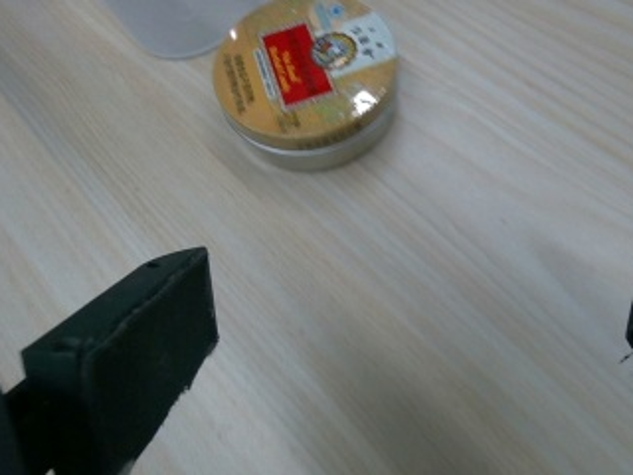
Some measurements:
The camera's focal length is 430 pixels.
the red label at <303, 84> grip opening (cm)	1.6
the red label at <303, 84> camera range (cm)	15.9
